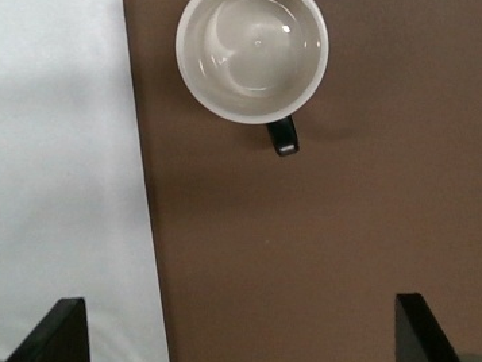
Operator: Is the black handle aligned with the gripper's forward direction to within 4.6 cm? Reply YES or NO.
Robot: YES
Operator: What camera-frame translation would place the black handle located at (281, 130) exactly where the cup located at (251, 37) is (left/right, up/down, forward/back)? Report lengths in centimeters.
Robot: left: 2.3 cm, then up: 7.2 cm, then forward: 2.2 cm
